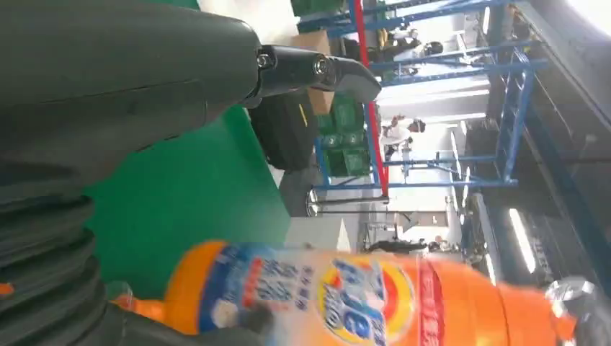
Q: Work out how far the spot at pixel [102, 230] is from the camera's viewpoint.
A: 39.2cm
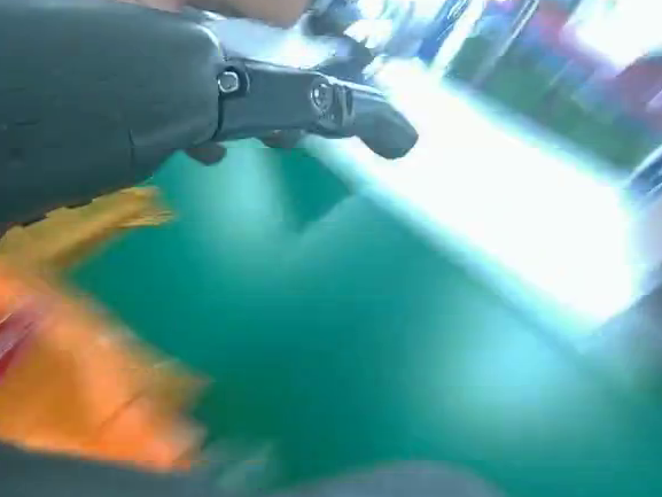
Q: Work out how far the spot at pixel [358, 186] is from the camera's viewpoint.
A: 50.5cm
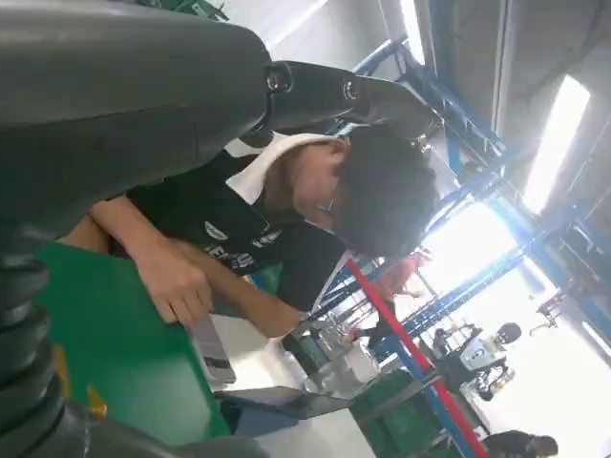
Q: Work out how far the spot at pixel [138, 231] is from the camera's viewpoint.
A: 64.6cm
